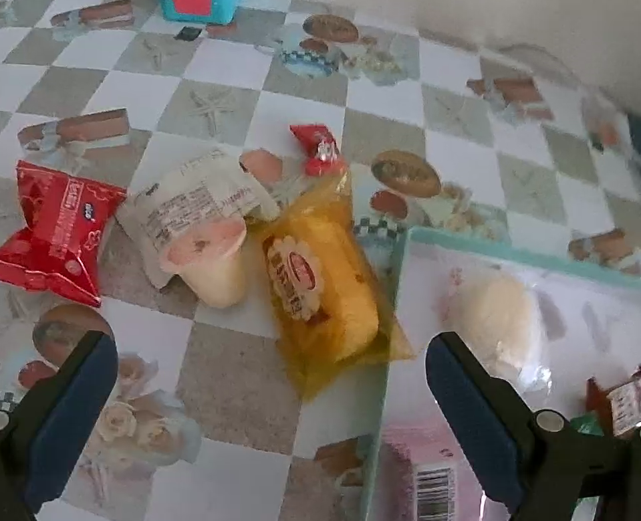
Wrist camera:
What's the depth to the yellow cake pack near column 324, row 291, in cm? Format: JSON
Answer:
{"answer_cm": 18.6}
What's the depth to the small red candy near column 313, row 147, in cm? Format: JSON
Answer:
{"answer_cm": 26.2}
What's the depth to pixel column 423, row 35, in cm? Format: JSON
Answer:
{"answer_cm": 36.3}
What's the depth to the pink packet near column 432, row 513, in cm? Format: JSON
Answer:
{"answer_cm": 15.9}
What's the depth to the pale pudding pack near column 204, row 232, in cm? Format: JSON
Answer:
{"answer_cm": 20.8}
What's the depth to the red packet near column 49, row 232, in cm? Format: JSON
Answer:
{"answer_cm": 17.6}
